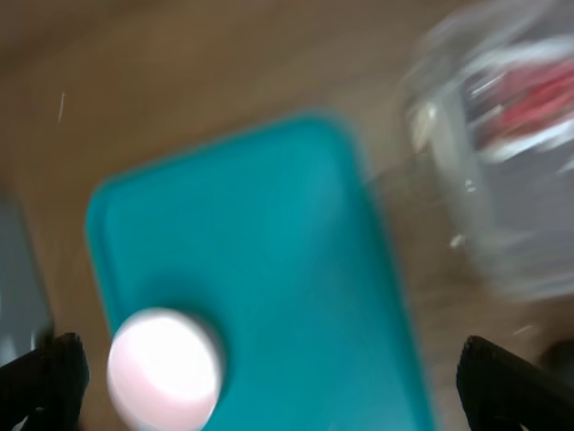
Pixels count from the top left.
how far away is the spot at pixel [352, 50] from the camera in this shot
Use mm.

It's about 355 mm away.

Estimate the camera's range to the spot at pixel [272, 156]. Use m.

Maybe 0.376 m.

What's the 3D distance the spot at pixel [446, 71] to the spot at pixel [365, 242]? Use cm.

I'd say 16.3 cm.

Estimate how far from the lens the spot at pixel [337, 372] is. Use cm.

Maybe 37.5 cm.

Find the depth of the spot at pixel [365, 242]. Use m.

Roughly 0.361 m from the viewpoint.

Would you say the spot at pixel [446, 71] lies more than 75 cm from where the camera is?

No

